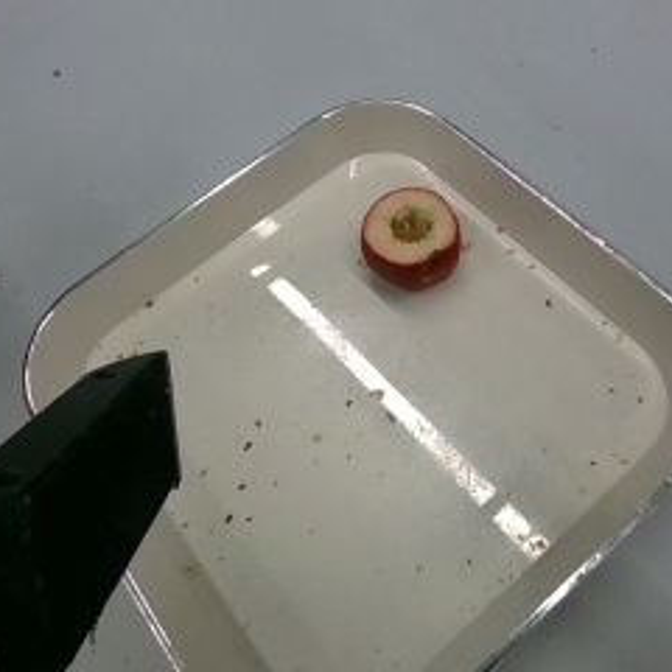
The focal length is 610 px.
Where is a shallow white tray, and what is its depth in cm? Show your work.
Pixel: (432, 435)
Opposite edges: (130, 581), (605, 248)
Size in the image = sqrt((605 - 130)^2 + (581 - 248)^2) = 580 px
Physical size ≈ 15.1 cm
Distance from the camera = focal length * physical size / size in the image = 610 * 15.1 / 580 = 15.9 cm
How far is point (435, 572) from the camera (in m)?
0.152
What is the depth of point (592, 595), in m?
0.149
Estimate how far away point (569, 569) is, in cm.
13.5
